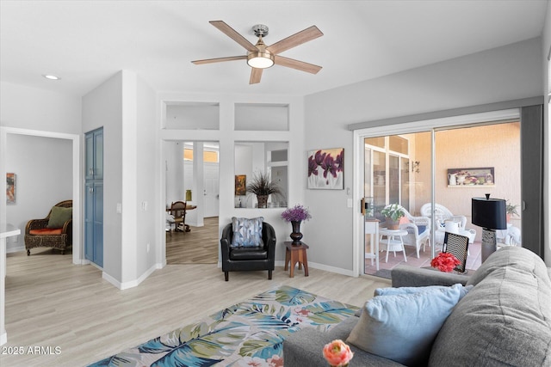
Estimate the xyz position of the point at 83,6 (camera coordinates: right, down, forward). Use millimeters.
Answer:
(-1609, -1490, 2432)

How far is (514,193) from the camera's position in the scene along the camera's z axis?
10.2 feet

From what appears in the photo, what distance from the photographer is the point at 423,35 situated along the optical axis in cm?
289

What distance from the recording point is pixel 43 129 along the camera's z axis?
14.9ft

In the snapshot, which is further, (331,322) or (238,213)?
(238,213)

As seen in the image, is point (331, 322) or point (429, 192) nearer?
point (331, 322)

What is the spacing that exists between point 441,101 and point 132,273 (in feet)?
14.7

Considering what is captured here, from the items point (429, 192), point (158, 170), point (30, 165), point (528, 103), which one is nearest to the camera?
point (528, 103)

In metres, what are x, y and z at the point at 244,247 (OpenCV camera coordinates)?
(-0.46, 0.94, 4.20)

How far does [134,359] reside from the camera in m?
2.24

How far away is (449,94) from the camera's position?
3.42 metres

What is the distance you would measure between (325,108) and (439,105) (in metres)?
1.61

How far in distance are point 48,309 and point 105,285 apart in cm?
78

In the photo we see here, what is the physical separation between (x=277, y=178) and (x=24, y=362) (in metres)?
4.32

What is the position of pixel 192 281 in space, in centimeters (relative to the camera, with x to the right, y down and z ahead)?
(-115, 136, 400)

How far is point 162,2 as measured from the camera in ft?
7.72

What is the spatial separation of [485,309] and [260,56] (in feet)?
7.96

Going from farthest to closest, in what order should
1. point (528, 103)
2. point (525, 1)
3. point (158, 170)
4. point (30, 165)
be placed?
point (30, 165) > point (158, 170) > point (528, 103) > point (525, 1)

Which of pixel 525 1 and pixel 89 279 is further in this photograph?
pixel 89 279

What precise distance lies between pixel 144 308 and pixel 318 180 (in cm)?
293

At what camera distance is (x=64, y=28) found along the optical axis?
2.78m

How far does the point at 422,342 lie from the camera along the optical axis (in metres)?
1.18

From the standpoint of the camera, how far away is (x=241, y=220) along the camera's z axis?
440 centimetres
